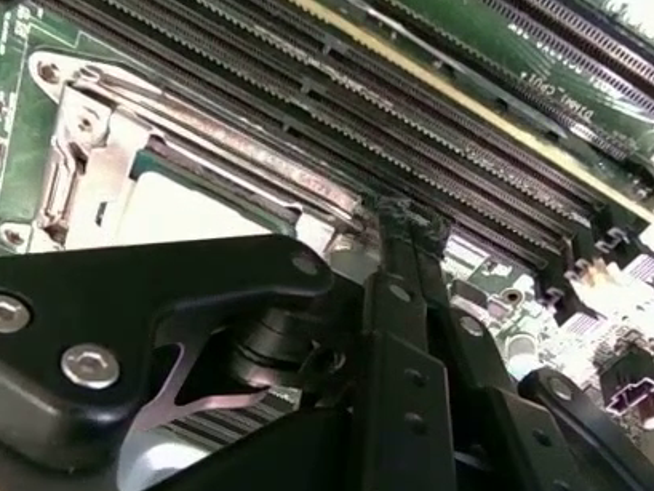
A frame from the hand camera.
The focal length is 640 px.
(1) I need to know if point [584, 87] is closer than 10cm to the camera.
Solution: nope
(2) I need to know if point [536, 96] is closer than 20cm to the camera.
Solution: yep
(3) I need to know if point [338, 64] is closer than 20cm to the camera.
Solution: yep
